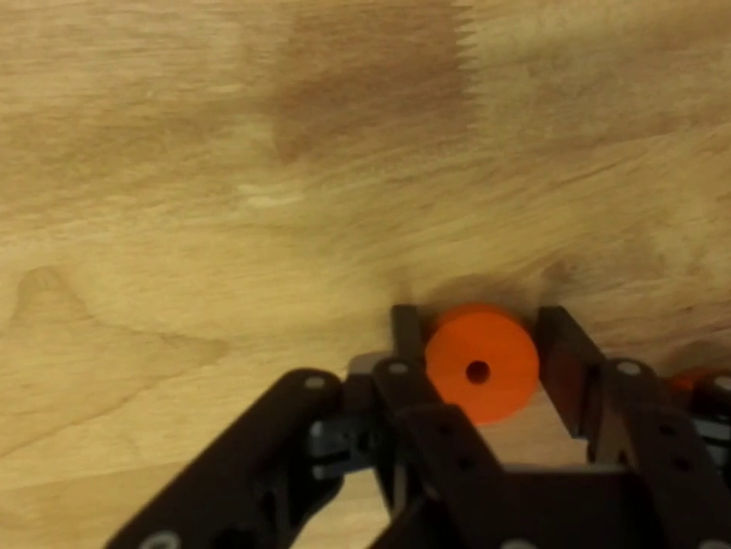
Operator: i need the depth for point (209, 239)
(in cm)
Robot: Point (209, 239) sits about 16.7 cm away.
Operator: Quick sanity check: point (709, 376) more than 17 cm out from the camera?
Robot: No.
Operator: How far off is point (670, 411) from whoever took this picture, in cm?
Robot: Its depth is about 10.1 cm.
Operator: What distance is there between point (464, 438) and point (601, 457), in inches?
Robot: I get 1.6 in.
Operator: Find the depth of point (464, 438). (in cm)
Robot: 9.3 cm, roughly.
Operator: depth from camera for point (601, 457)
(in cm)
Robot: 11.5 cm from the camera.
